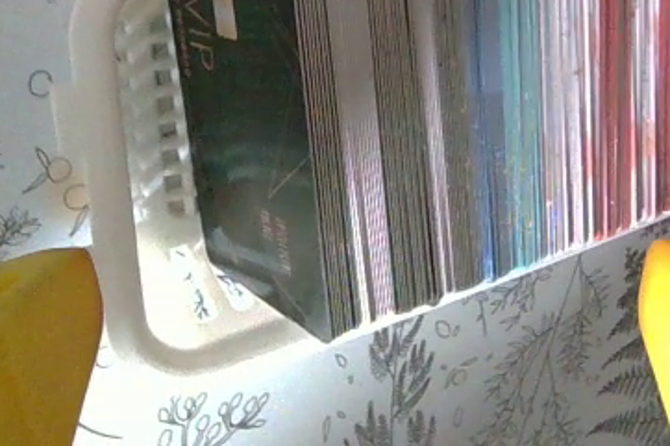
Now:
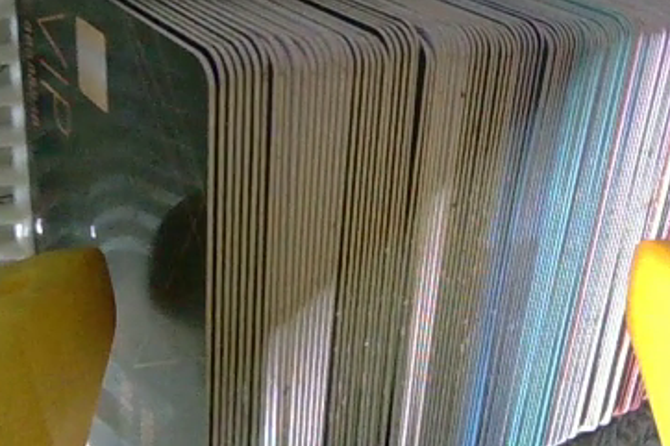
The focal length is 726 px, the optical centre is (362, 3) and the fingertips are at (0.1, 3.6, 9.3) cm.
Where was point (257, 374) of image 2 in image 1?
[341, 170]
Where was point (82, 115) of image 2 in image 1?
[221, 48]
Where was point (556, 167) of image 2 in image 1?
[502, 42]
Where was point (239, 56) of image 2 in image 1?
out of view
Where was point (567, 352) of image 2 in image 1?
[544, 179]
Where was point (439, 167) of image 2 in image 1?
[425, 39]
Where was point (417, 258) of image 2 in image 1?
[423, 98]
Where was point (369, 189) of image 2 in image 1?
[386, 52]
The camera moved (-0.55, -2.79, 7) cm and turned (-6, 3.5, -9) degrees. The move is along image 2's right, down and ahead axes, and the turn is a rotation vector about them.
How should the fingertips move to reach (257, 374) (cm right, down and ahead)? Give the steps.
Same point in image 1: (341, 170)
Lens distortion: small
Without the rotation = (341, 170) rotated by (6, -3.5, 9) degrees = (278, 84)
Disparity in y = 84 - 374 = -290 px
Pixels from centre = 84 - 3 = 81 px
Depth = (focal length * move down - pixels from centre * move ahead) / disparity = (726 * (-2.79) - 81 * 7) / (-290) = (-2025.54 - 567) / (-290) = -2592.54 / (-290) = 8.9 cm
Right of the camera = (x - centre x) * depth / focal length = (257 - 362) * 8.9 / 726 = -1.3 cm
Down from the camera = (y - centre y) * depth / focal length = (374 - 3) * 8.9 / 726 = 4.5 cm
Offset = (right, down, depth) - fingertips = (-1.3, 4.5, 8.9) - (0.1, 3.6, 9.3) = (-1.4, 0.9, -0.4) cm
Would the fingertips close on that exact spot? yes
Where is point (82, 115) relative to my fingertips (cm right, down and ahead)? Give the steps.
Same point in image 1: (221, 48)
Lens distortion: small
Without the rotation = (221, 48) rotated by (6, -3.5, 9) degrees = (175, -54)
Disparity in y = -54 - 115 = -169 px
Pixels from centre = -54 - 3 = -57 px
Depth = (focal length * move down - pixels from centre * move ahead) / disparity = (726 * (-2.79) - (-57) * 7) / (-169) = (-2025.54 - (-399)) / (-169) = -1626.54 / (-169) = 9.6 cm
Right of the camera = (x - centre x) * depth / focal length = (82 - 362) * 9.6 / 726 = -3.7 cm
Down from the camera = (y - centre y) * depth / focal length = (115 - 3) * 9.6 / 726 = 1.5 cm
Offset = (right, down, depth) - fingertips = (-3.7, 1.5, 9.6) - (0.1, 3.6, 9.3) = (-3.8, -2.1, 0.3) cm
Would the fingertips close on that exact spot? maybe
